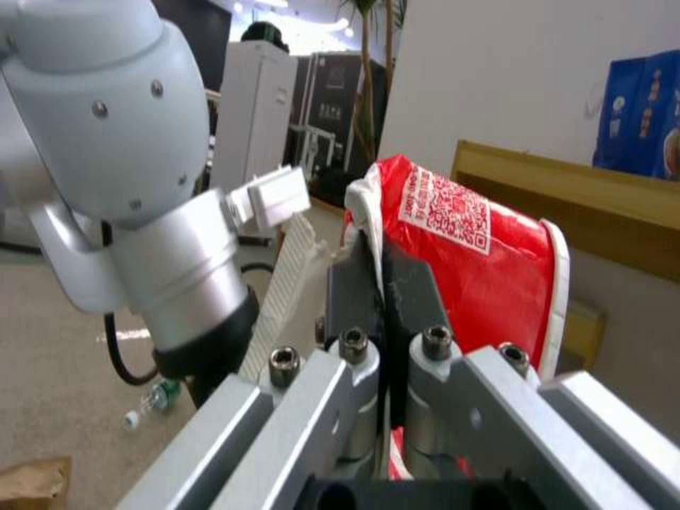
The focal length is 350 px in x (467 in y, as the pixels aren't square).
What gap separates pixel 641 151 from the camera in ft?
3.588

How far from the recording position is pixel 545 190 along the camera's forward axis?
120.9 centimetres

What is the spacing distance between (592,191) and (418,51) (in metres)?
1.356

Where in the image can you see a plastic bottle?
(150, 404)

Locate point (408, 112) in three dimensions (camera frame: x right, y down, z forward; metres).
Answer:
(0.429, -0.683, 2.208)

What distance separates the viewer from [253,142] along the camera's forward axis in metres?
2.214

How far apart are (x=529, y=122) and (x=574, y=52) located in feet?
0.875

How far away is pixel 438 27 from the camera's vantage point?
80.29 inches

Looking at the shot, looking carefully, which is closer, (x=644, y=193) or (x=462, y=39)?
(x=644, y=193)

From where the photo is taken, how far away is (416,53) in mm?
2156

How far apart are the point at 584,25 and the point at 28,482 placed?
2103 millimetres

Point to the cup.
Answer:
[489, 268]

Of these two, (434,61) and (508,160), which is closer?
(508,160)

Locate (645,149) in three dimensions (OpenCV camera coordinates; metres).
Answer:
(0.961, -0.249, 1.084)

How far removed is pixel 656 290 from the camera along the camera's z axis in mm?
1269

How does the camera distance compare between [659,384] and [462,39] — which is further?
[462,39]

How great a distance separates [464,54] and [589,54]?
2.021ft

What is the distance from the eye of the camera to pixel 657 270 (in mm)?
1255

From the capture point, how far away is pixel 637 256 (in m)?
1.270
